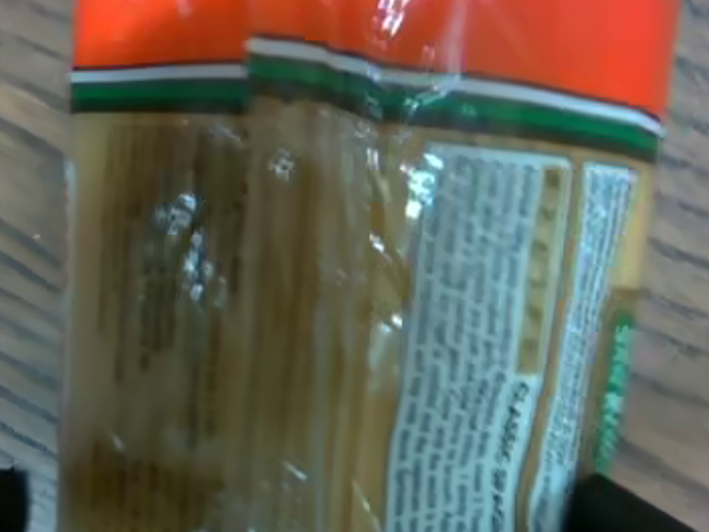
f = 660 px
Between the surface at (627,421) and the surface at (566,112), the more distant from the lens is the surface at (627,421).
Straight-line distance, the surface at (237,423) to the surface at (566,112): 53 mm.
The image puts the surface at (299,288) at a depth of 74 mm.
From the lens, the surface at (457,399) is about 79 mm away.
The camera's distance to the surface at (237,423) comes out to 75 mm.
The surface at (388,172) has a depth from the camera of 75 mm.
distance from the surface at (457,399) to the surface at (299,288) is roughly 23 mm
